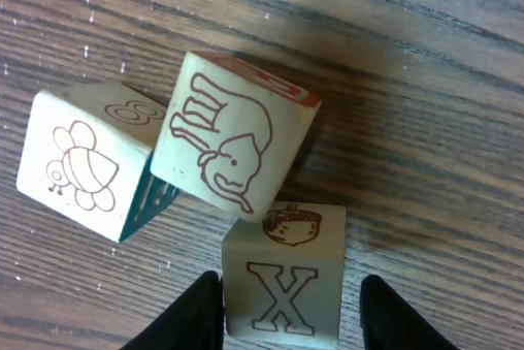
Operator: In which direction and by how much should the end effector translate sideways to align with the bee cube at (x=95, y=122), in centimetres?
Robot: 4.8 centimetres left
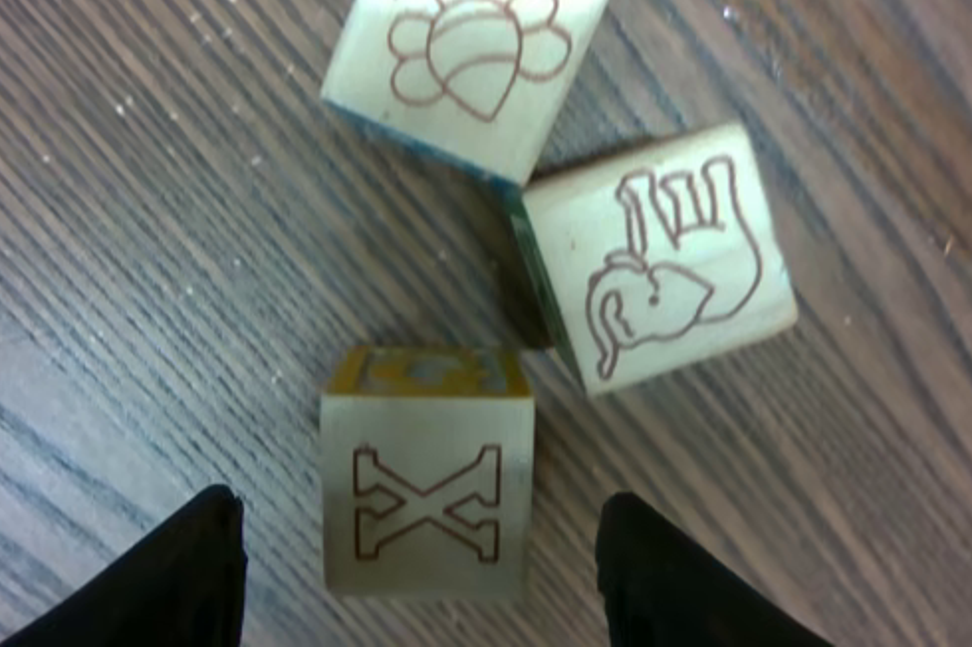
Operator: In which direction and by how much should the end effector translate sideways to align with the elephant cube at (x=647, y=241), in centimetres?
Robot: 2.8 centimetres right
